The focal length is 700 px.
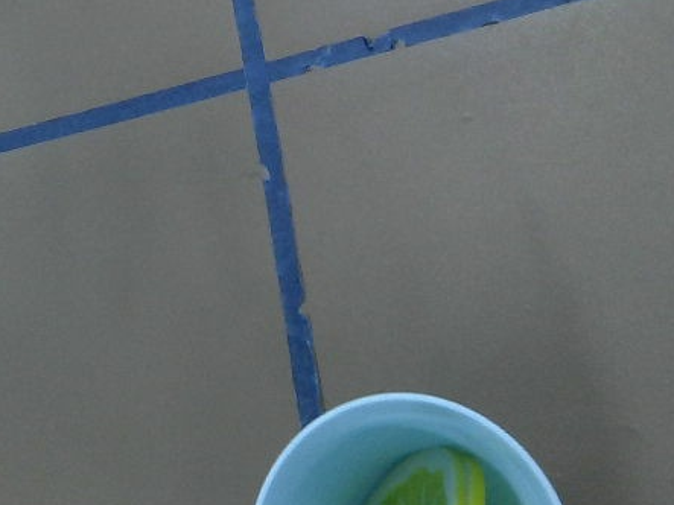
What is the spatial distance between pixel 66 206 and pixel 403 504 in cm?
18.3

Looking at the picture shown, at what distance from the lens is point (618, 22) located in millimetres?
274

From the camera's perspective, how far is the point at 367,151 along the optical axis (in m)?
0.280

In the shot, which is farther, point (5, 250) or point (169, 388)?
point (5, 250)

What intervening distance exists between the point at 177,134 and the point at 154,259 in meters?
0.054

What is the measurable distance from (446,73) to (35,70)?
0.185 m

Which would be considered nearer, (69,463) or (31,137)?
(69,463)

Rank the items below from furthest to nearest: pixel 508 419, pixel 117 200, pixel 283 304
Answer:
pixel 117 200 → pixel 283 304 → pixel 508 419

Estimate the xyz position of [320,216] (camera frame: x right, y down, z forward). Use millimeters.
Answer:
(-7, -14, 278)

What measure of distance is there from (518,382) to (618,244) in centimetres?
6.1

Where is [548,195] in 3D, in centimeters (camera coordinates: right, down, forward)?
(7.8, -2.1, 26.5)

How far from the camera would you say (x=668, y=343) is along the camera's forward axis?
0.818 ft

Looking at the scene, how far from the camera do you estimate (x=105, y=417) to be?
0.901ft

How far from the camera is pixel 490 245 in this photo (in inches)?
10.44

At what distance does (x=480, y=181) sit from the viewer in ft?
0.887

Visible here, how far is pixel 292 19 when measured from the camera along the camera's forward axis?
297 millimetres

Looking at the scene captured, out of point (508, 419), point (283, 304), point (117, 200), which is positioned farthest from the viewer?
point (117, 200)

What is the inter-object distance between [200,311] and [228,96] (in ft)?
0.301

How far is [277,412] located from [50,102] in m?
0.172

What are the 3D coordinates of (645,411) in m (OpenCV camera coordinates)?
(0.104, 0.053, 0.246)

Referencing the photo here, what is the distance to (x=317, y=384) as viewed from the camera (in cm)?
26.5

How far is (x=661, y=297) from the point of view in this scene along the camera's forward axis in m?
0.253

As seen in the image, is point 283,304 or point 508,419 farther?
point 283,304
